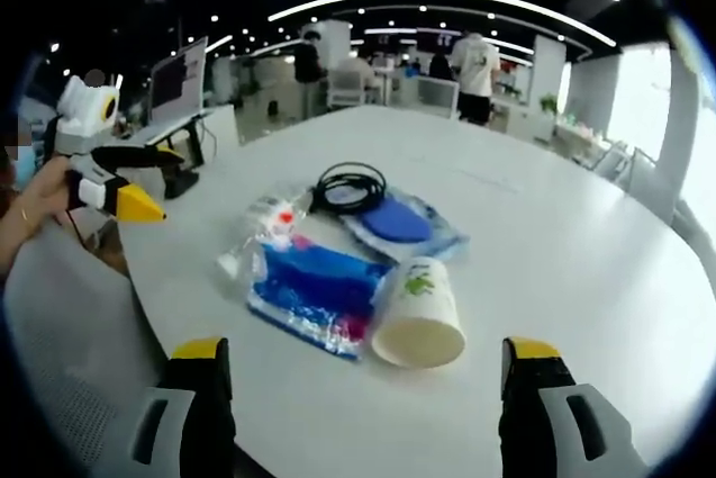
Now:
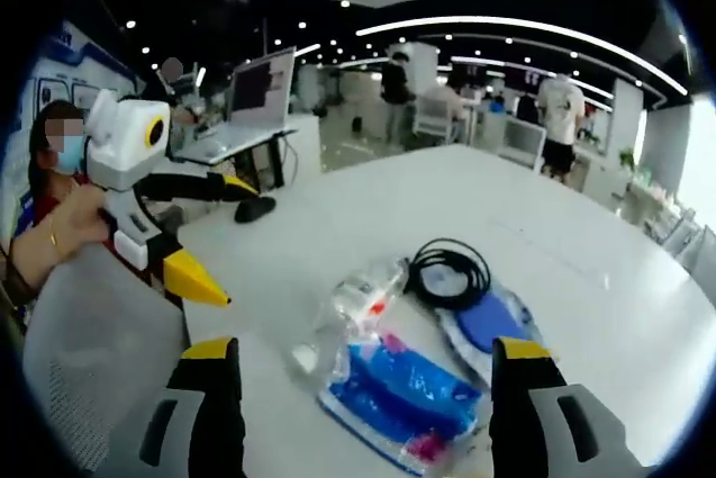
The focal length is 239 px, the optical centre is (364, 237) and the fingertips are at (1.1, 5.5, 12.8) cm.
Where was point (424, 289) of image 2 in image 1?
[327, 203]
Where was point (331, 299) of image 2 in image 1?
[245, 218]
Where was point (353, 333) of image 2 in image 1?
[265, 235]
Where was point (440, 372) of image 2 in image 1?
[350, 259]
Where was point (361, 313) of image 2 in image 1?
[270, 219]
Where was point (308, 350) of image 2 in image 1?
[230, 256]
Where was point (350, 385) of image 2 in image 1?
[271, 283]
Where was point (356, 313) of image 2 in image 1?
[266, 219]
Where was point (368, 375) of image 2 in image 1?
[283, 265]
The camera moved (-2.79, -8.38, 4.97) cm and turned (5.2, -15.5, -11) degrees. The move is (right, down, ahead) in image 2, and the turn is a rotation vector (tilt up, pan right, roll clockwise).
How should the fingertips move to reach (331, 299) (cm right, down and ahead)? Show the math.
In image 1: (245, 218)
Lens distortion: too large to triangulate
Depth by eye: about 23.8 cm
Right of the camera: about -3.5 cm
Down from the camera: about 6.4 cm
Offset = (right, down, depth) - fingertips = (-3.5, 6.4, 23.8) - (1.1, 5.5, 12.8) = (-4.6, 0.9, 11.0) cm
Between the fingers? no
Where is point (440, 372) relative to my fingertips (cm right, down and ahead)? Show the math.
In image 1: (350, 259)
Lens distortion: too large to triangulate
Depth by eye: about 19.5 cm
Right of the camera: about 7.3 cm
Down from the camera: about 13.1 cm
Offset = (right, down, depth) - fingertips = (7.3, 13.1, 19.5) - (1.1, 5.5, 12.8) = (6.2, 7.6, 6.7) cm
Between the fingers? no
